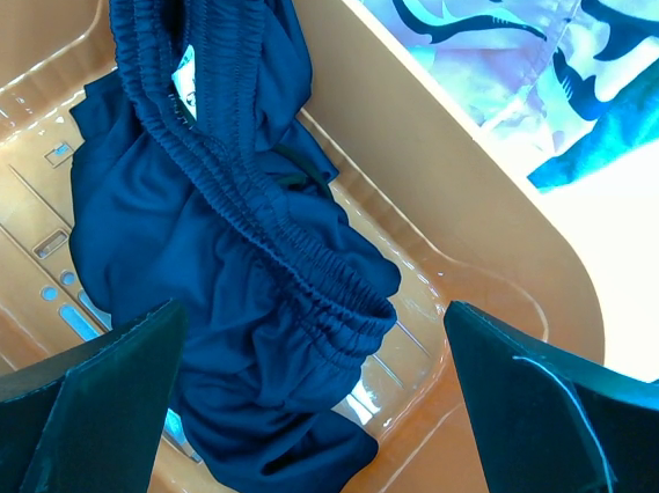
> How far away from the viewer does the surface at (30, 186) sit, in cm? Tell me briefly.
It's about 32.3 centimeters away.
> distance camera the surface at (392, 262)
I need it in cm. Tell me briefly.
Close to 33.5 centimeters.
> i need the depth for the surface at (33, 453)
I need it in cm. Tell me briefly.
Roughly 7.0 centimeters from the viewpoint.
> Quick one: depth of the surface at (433, 424), in cm? Tell me briefly.
Somewhere near 31.3 centimeters.
> How far from the camera would you say the surface at (255, 74) is, in cm? Tell me briefly.
The depth is 26.9 centimeters.
> Would the surface at (378, 346) be farther from the viewpoint than the surface at (297, 139)? True or false?
False.
> Checking: how far is the surface at (33, 453) from the surface at (433, 424), in cm? Tell me briefly.
Roughly 28.6 centimeters in a straight line.
